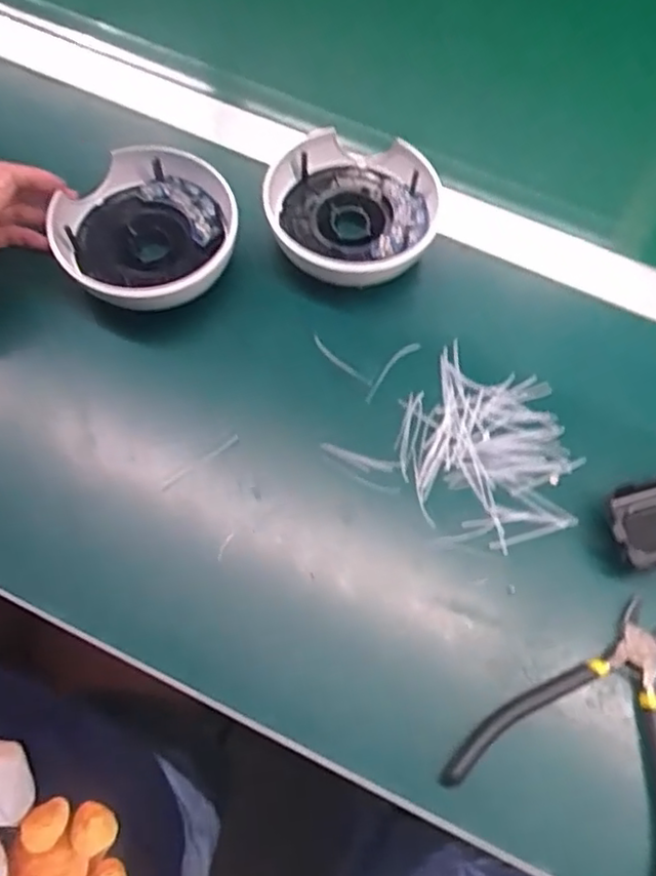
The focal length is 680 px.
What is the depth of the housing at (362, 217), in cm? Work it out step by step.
Edges: (262, 203), (440, 203)
Real size ≈ 12.2 cm
Size in the image = 440 - 262 = 178 px
Depth = focal length × real size / size in the image = 680 × 12.2 / 178 = 46.6 cm
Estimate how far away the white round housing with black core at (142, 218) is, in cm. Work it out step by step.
Edges: (46, 228), (238, 228)
Real size ≈ 12.7 cm
Size in the image = 238 - 46 = 192 px
Depth = focal length × real size / size in the image = 680 × 12.7 / 192 = 45.0 cm
